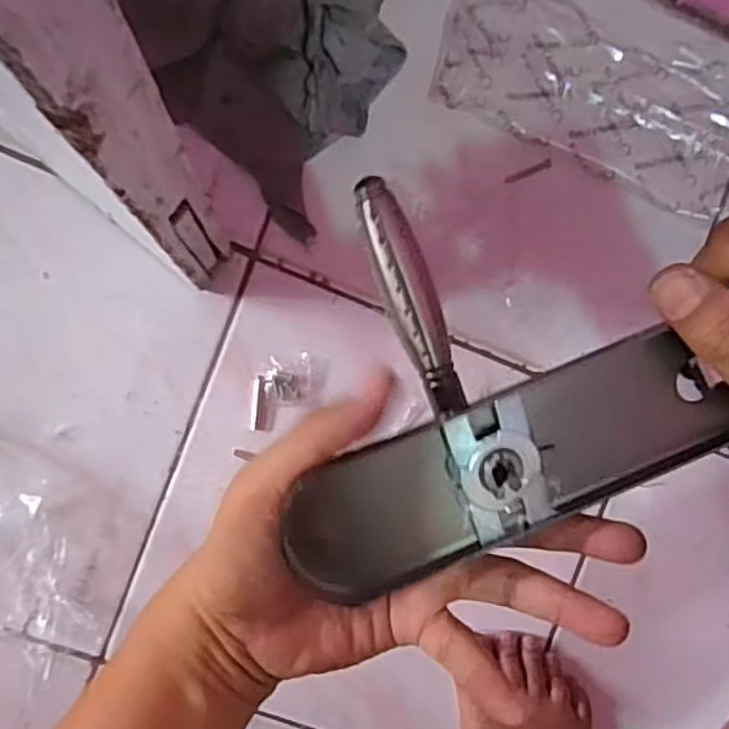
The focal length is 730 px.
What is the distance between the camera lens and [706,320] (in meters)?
0.243

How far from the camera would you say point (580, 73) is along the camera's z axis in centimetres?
52.6

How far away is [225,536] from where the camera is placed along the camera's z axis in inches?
10.24

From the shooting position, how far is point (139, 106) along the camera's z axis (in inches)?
10.76

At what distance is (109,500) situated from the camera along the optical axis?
19.86 inches

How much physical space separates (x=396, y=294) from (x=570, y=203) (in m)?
0.305

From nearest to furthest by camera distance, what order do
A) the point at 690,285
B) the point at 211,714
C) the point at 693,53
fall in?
the point at 690,285 < the point at 211,714 < the point at 693,53

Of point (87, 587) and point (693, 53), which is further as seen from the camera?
point (693, 53)

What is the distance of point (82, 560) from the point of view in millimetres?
497

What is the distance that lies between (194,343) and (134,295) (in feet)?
0.163

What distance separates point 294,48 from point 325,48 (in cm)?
2.6

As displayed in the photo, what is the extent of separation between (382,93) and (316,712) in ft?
1.436

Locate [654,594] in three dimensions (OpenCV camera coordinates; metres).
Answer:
(0.223, 0.177, 0.527)

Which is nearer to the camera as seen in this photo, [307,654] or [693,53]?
[307,654]

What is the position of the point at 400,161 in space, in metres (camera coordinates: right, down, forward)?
(0.027, -0.135, 0.530)

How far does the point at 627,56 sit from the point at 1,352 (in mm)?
469

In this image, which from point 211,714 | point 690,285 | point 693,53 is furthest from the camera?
point 693,53

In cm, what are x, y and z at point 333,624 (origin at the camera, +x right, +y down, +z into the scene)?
(-1.2, 10.6, 28.3)

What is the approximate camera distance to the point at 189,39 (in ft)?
1.669

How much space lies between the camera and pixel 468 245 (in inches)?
20.87

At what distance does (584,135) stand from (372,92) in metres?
0.150

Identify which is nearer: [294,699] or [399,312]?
[399,312]

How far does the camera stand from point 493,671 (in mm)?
245
